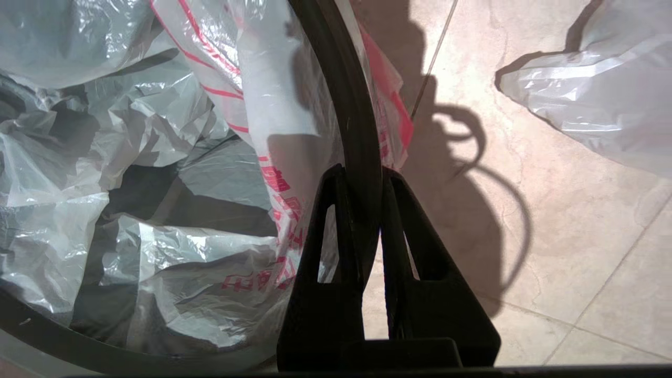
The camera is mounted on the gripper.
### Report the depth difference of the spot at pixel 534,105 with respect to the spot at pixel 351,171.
The spot at pixel 534,105 is farther by 207 millimeters.

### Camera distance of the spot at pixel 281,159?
Roughly 147 millimeters.

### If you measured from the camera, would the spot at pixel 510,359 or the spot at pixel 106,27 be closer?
The closer one is the spot at pixel 106,27.

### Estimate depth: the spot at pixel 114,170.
It's 211 millimeters away.

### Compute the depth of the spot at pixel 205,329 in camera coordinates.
I'd estimate 181 millimeters.

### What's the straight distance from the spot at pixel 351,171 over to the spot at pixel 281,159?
roughly 49 millimeters

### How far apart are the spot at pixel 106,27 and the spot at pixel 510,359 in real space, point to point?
586 millimeters

